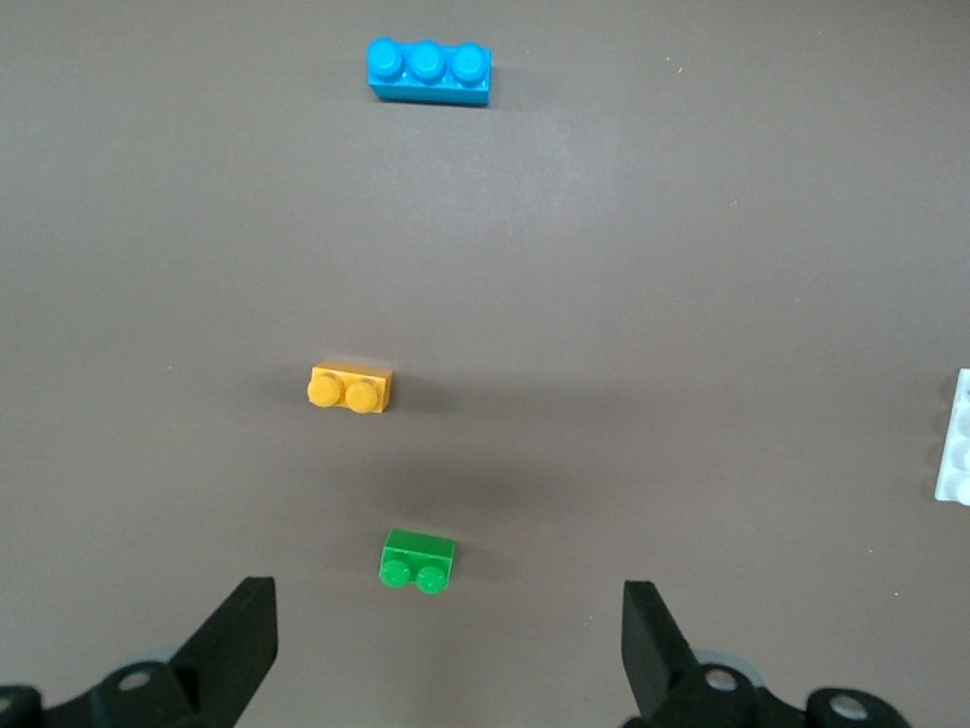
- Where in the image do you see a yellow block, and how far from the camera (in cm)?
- (352, 389), 48.2 centimeters
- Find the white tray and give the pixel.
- I don't see a white tray.
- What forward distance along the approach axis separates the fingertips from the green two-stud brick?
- Approximately 34.9 centimeters.
